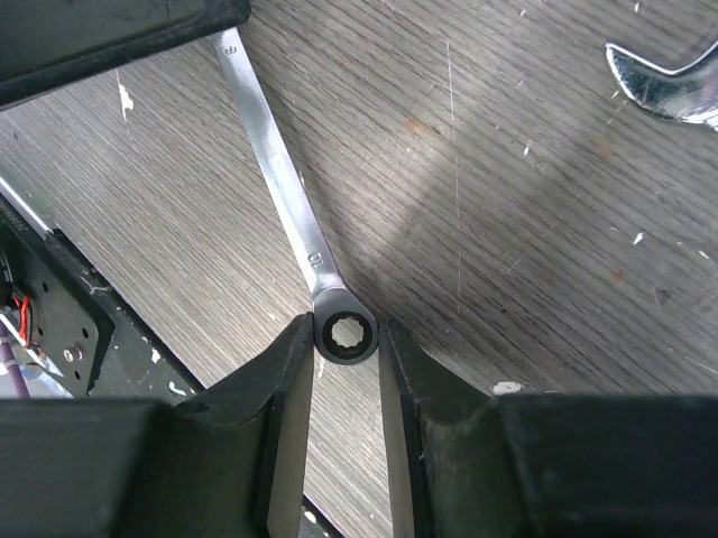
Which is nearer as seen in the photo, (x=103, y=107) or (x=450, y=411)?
(x=450, y=411)

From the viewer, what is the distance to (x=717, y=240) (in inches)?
3.86

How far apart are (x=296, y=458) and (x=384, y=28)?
0.115 meters

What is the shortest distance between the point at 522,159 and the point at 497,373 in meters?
0.064

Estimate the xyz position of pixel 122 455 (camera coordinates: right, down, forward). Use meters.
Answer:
(-0.017, 0.013, 0.032)

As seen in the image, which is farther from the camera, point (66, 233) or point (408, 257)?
point (66, 233)

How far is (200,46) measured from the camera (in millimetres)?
158

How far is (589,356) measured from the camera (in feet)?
0.392

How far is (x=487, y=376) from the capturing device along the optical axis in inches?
5.40

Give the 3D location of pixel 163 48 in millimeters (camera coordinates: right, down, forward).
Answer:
(-43, -51, 98)

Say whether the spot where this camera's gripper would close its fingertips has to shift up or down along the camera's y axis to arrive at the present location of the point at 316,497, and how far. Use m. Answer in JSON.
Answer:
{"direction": "down", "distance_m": 0.083}

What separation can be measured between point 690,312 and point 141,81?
20.3 cm

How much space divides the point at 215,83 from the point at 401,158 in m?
0.078

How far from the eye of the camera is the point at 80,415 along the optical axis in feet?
0.107

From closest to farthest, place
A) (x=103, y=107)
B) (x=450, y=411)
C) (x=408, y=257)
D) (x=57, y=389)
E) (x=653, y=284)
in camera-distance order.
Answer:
(x=450, y=411) < (x=653, y=284) < (x=408, y=257) < (x=103, y=107) < (x=57, y=389)

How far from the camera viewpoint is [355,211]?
145mm

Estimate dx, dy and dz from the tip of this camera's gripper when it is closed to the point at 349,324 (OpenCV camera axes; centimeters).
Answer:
(0.1, 0.0, 0.8)

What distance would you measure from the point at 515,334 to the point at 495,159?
5.1cm

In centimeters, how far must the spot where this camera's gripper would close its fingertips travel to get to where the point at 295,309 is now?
3.0

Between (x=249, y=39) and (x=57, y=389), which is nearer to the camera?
(x=249, y=39)

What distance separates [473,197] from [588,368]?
0.057 metres

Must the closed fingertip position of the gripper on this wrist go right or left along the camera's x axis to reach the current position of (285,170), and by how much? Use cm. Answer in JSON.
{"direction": "left", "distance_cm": 2.0}

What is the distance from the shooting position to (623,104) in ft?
0.327

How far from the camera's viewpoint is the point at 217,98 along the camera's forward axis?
0.161 meters

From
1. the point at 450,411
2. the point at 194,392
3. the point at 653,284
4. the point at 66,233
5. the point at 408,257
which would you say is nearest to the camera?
the point at 450,411

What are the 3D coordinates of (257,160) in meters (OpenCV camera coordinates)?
(-0.035, -0.041, 0.159)

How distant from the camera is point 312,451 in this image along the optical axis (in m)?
0.190
